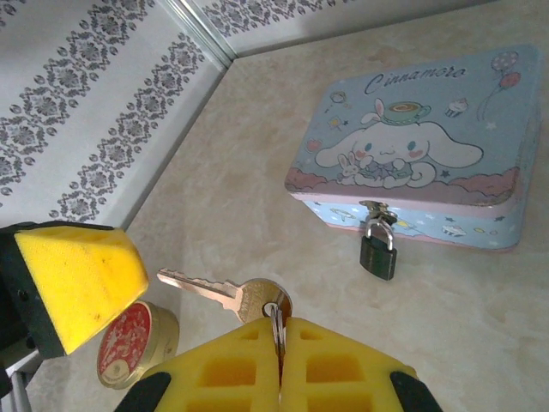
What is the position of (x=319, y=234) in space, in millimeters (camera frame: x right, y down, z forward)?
(46, 26, 349)

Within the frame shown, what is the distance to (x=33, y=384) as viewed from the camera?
542 mm

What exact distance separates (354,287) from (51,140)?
0.556 meters

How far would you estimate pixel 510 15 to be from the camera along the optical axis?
13.47 inches

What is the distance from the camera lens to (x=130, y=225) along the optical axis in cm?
61.4

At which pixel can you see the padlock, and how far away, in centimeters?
[378, 251], 27.1 centimeters

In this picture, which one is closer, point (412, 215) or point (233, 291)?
point (233, 291)

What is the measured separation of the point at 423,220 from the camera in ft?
0.807

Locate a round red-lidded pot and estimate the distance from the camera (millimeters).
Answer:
(129,343), 382 millimeters

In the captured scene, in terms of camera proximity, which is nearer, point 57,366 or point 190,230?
point 190,230

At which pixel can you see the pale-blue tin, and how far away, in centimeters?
[412, 146], 24.3 centimeters

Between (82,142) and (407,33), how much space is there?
549 millimetres

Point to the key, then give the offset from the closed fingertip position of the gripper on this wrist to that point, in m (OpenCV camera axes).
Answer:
(225, 292), offset (-0.016, -0.010, 0.008)

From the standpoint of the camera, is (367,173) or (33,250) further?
(367,173)

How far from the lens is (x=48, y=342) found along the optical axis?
15.1 centimetres

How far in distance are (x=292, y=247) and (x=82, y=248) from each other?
0.249 metres

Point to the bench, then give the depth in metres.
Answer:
(257, 172), 0.465 metres

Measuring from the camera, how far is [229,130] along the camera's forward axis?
56.7 centimetres

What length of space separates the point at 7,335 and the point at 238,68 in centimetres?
62.1

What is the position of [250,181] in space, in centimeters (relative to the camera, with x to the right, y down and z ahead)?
(-3.3, -3.8, 46.3)

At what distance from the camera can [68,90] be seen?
0.568 metres

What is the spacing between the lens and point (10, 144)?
0.531 meters
